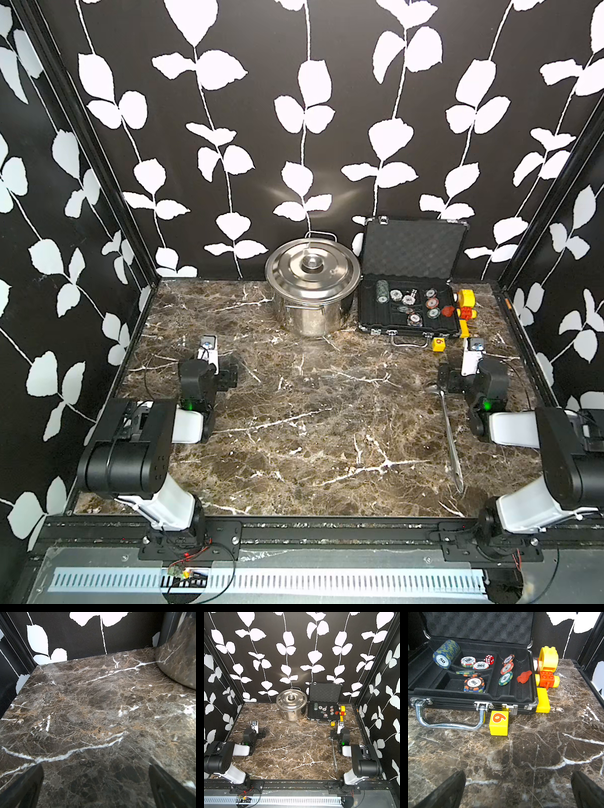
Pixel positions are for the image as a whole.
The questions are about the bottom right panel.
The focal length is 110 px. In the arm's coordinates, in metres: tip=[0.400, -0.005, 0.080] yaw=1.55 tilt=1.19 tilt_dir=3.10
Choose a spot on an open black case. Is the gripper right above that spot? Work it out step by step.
Open black case: at (412, 679)
Spot straight below the gripper: (514, 789)
Gap right in the picture ≈ -0.216 m
Gap up in the picture ≈ 0.169 m
Picture right, in the arm's axes = (cos(yaw), sin(yaw)) = (cos(1.55), sin(1.55)) = (0.021, 1.000)
Picture up, in the arm's axes = (-sin(yaw), cos(yaw)) = (-1.000, 0.021)
Move = gap right × picture right + gap up × picture up = -0.216 × (0.021, 1.000) + 0.169 × (-1.000, 0.021) = (-0.174, -0.212) m
Target = tip + move = (0.400, -0.005) + (-0.174, -0.212) = (0.226, -0.217) m
Length of the move = √((-0.174)² + (-0.212)²) = 0.274 m
Lined up (within 0.02 m)? 0.274 ≥ 0.02, so no
